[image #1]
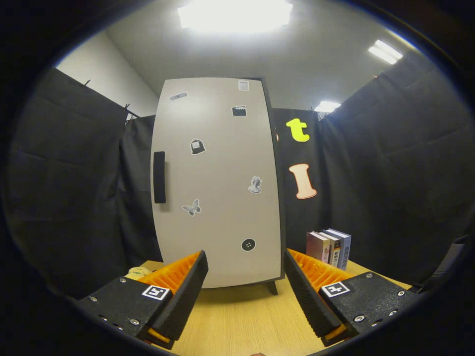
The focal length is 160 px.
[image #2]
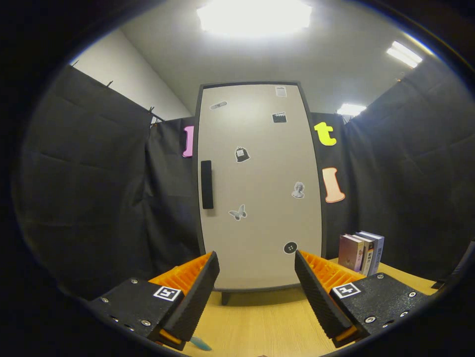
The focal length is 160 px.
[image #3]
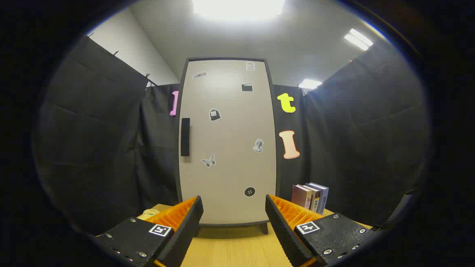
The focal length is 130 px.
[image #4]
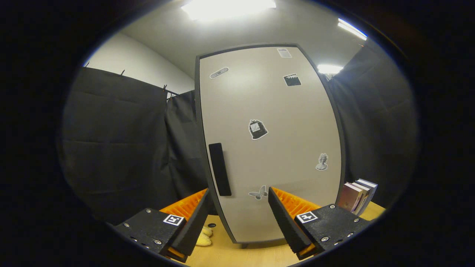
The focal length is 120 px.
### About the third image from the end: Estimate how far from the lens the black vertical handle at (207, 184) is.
I'd say 42 cm.

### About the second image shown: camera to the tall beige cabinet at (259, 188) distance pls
43 cm.

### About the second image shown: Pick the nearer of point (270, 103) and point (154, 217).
Pretty sure it's point (270, 103).

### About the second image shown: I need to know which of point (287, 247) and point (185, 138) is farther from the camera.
The farther one is point (185, 138).

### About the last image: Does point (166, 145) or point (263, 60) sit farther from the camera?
That would be point (166, 145).

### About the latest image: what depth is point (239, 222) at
It's about 26 cm away.

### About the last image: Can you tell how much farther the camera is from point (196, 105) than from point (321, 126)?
It's 4 cm deeper.

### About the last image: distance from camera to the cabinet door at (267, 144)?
Close to 27 cm.

